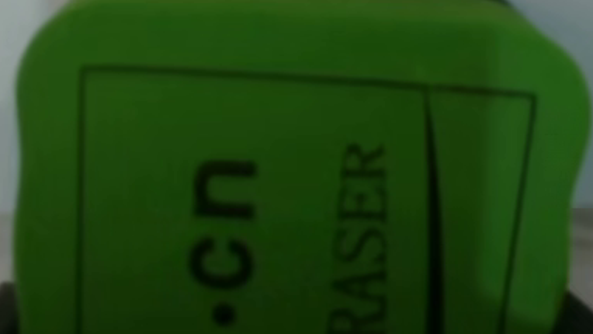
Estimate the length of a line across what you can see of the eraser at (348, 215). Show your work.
Actual size: about 5.7 cm
Edges: (17, 211), (568, 218)
Size in the image = sqrt((568 - 17)^2 + (218 - 211)^2) = 551 px
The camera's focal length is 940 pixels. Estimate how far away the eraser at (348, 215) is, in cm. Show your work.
Depth = focal length * actual size / size in the image = 940 * 5.7 / 551 = 9.7 cm
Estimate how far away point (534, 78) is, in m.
0.094
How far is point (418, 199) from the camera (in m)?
0.097
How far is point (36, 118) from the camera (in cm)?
9.5
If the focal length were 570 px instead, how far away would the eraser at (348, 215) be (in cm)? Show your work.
Depth = focal length * actual size / size in the image = 570 * 5.7 / 551 = 5.9 cm
